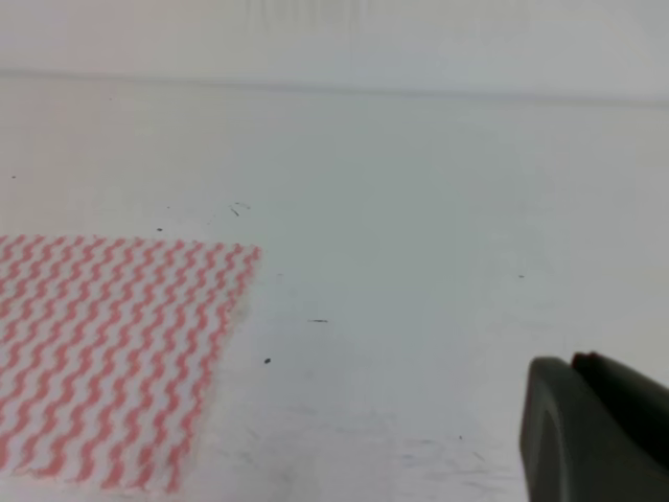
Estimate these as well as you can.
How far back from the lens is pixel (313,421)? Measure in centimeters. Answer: 31.3 cm
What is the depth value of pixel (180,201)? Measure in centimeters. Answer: 50.4 cm
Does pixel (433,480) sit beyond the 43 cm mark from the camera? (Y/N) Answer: N
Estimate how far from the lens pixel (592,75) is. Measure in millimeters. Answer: 658 mm
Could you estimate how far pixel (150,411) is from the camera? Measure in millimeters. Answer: 314 mm
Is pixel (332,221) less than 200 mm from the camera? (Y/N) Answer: N
